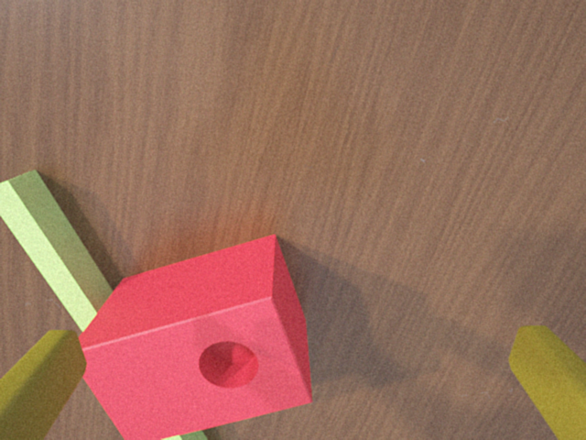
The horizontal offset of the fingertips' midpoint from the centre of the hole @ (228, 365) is 0.034 metres.
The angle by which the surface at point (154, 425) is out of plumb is 90°.
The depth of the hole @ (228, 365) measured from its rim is 0.011 metres.
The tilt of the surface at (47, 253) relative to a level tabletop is 0°.
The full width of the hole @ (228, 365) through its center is 0.018 metres.
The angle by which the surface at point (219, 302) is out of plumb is 0°.
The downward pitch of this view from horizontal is 68°.
